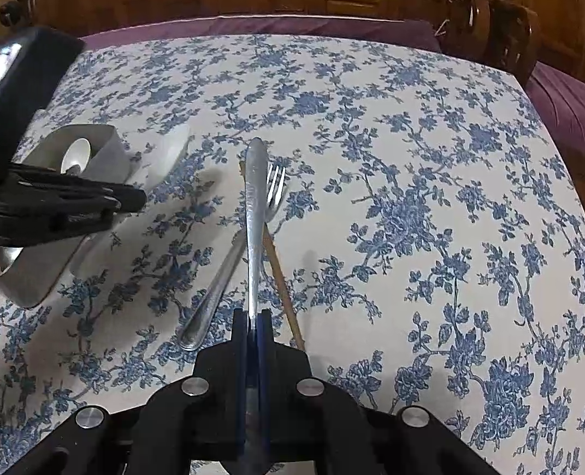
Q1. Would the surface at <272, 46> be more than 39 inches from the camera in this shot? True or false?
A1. false

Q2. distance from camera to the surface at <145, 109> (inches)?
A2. Estimated at 17.0 inches.

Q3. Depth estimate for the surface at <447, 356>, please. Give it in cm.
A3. It's 21.2 centimeters away.

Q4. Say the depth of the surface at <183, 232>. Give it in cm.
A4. The camera is 28.6 centimeters from the surface at <183, 232>.

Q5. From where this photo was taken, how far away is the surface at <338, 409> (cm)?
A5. Roughly 7.2 centimeters from the viewpoint.

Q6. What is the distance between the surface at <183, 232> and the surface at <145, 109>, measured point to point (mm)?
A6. ~261 millimeters

